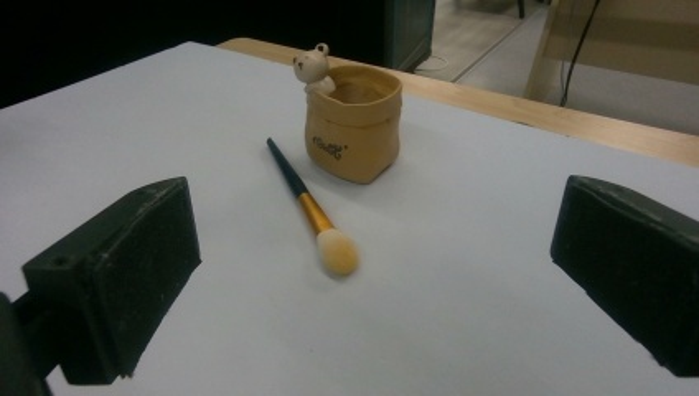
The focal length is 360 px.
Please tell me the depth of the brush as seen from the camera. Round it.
28 cm.
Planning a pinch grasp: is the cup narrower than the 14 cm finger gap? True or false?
True.
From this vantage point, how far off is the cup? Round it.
28 cm.
